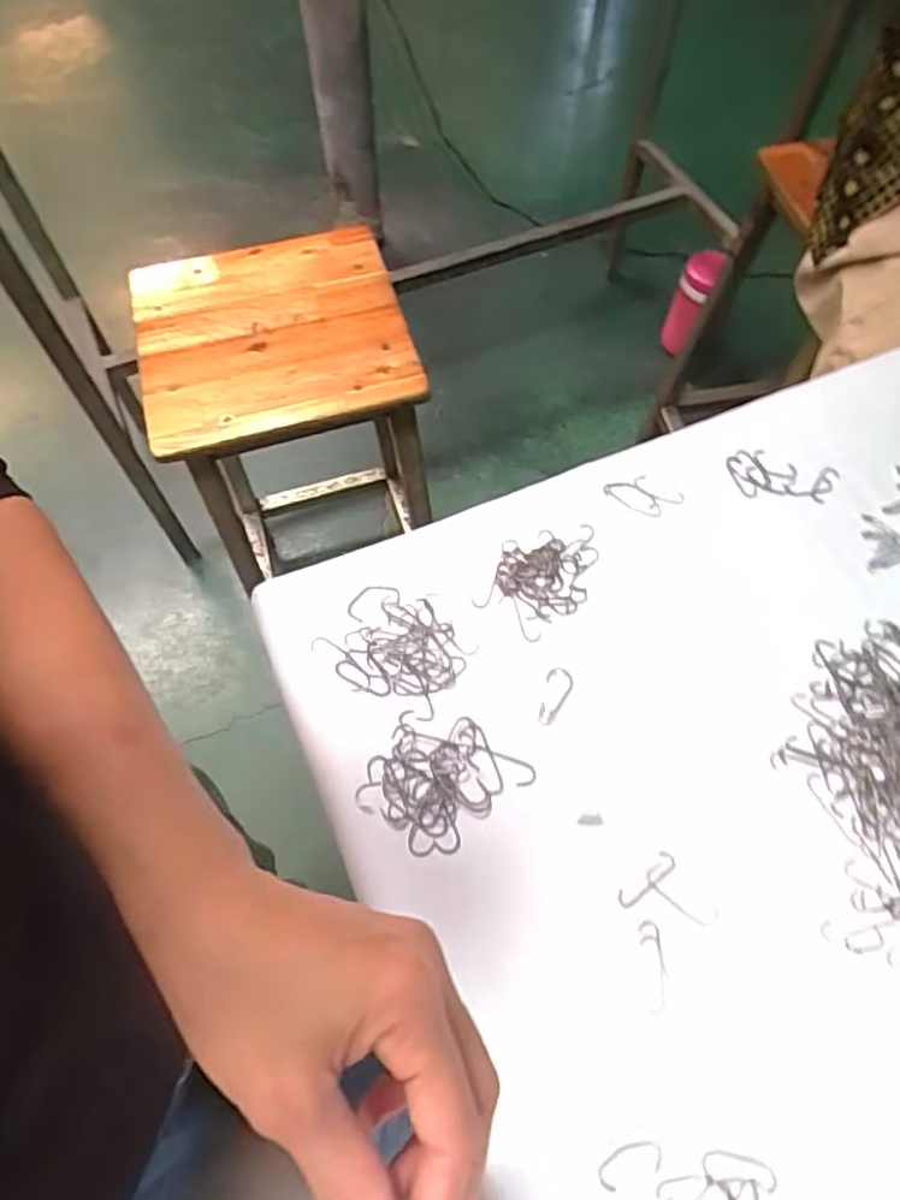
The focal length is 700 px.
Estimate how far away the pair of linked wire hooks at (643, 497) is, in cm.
50.4
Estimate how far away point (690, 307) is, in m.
1.49
